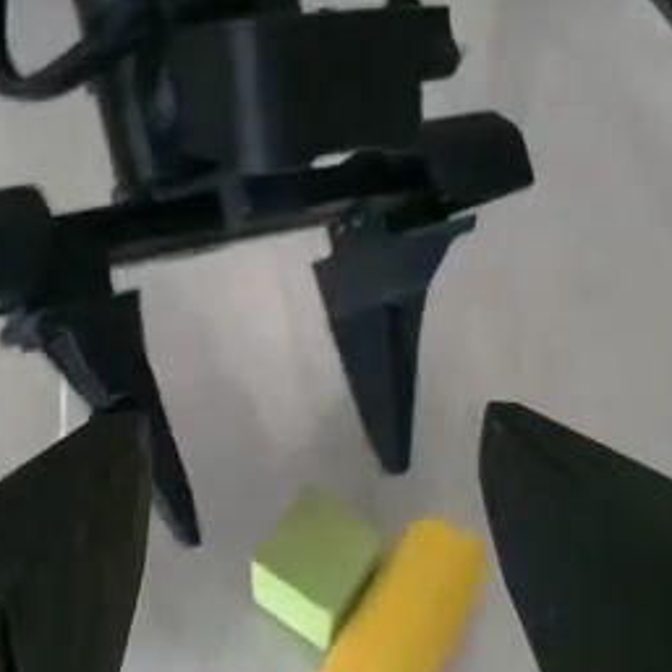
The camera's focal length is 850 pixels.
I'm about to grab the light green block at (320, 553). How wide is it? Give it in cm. About 3.0 cm.
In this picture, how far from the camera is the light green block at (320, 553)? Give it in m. 0.252 m.
